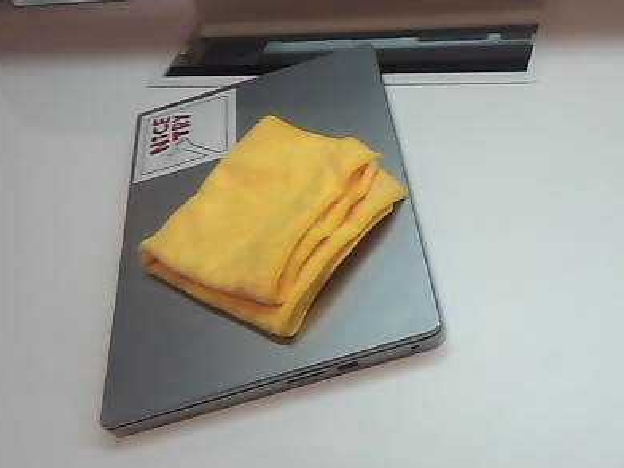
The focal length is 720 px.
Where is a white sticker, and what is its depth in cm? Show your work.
Location: (191, 134)
Endpoints: (137, 149), (234, 120)
Apparent size = sqrt((234 - 137)^2 + (149 - 120)^2) = 101 px
True size ≈ 9.0 cm
Depth = focal length * true size / apparent size = 720 * 9.0 / 101 = 64.2 cm
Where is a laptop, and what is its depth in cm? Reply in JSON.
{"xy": [183, 358], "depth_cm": 48.0}
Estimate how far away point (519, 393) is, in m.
0.43
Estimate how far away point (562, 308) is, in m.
0.46
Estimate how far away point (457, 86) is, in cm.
62.0
